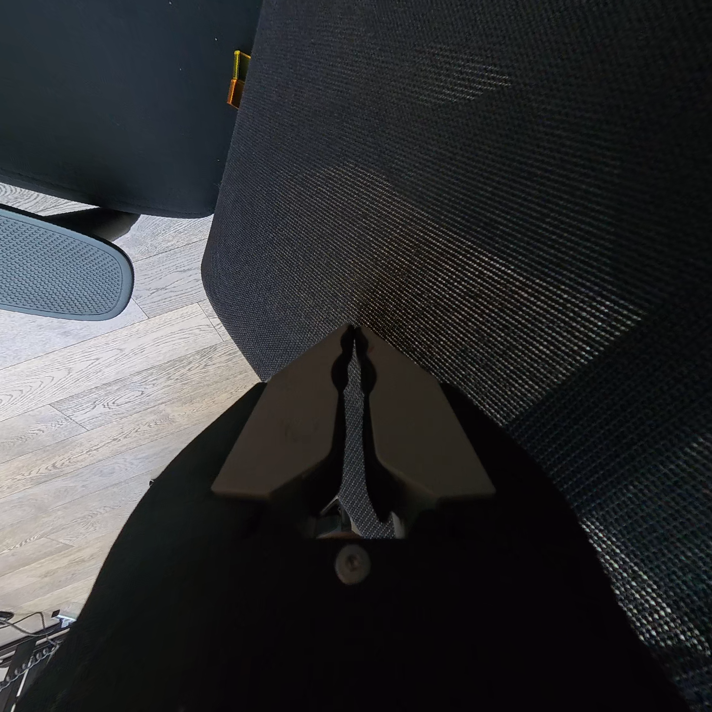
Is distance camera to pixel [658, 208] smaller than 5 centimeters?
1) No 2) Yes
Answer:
1)
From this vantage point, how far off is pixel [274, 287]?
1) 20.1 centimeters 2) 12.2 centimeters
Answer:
1)
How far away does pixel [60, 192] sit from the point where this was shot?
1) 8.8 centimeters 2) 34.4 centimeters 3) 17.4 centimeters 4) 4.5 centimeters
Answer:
2)
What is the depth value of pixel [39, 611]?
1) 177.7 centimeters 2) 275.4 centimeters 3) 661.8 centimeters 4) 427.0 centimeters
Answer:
1)
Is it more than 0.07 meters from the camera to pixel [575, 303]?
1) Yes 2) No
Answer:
1)
